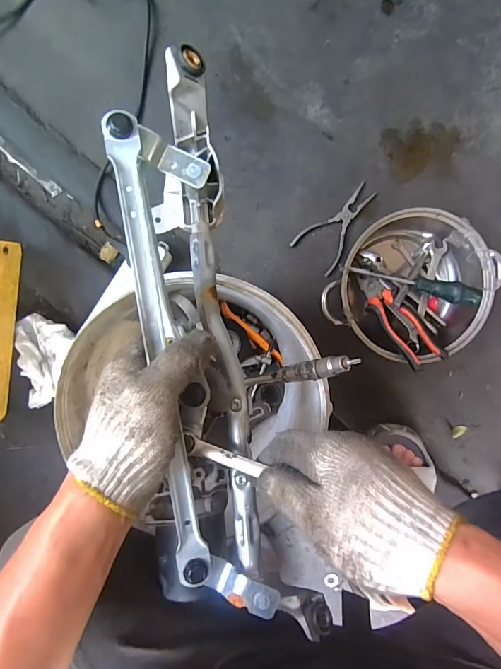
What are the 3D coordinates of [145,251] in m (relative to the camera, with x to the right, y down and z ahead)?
(-0.079, -0.062, 0.296)

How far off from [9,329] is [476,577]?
654 mm

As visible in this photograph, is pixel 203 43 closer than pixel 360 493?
No

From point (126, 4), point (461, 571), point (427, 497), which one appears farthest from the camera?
point (126, 4)

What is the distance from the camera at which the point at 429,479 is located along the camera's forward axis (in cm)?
61.8

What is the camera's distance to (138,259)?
0.29 metres

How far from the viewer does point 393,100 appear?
610mm

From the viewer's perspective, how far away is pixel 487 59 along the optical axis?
0.61 metres

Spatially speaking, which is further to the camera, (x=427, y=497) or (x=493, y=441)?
(x=493, y=441)

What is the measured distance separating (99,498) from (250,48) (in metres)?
0.65

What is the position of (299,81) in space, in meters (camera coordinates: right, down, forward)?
(0.076, -0.386, 0.607)

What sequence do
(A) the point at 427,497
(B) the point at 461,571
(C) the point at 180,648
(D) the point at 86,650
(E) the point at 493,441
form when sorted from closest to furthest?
(B) the point at 461,571, (A) the point at 427,497, (D) the point at 86,650, (C) the point at 180,648, (E) the point at 493,441

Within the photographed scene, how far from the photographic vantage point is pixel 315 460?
0.857ft

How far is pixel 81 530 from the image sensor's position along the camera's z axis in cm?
24.0

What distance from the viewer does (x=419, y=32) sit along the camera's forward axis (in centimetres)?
59.8

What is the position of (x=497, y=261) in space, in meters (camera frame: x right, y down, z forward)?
(0.359, -0.106, 0.575)

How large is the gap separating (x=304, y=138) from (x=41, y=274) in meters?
0.46

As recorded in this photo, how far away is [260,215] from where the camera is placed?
0.63 metres

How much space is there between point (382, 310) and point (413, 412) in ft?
0.65

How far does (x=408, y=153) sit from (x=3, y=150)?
0.62 metres

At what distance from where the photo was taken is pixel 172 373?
0.26m

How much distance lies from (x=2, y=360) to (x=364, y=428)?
596 mm

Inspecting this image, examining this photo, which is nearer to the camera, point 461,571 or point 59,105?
point 461,571
